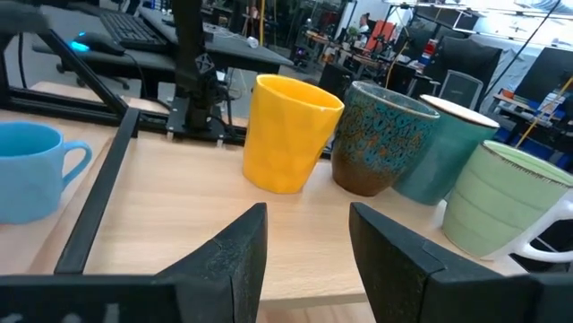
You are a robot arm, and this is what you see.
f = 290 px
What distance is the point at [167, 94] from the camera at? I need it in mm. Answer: 864mm
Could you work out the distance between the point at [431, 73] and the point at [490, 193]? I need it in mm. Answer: 3921mm
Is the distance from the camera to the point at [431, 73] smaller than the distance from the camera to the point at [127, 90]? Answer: no
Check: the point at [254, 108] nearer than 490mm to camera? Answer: yes
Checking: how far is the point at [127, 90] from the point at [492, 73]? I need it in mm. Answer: 3967mm
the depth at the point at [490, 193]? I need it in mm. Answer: 266mm
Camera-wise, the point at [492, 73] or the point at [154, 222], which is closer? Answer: the point at [154, 222]
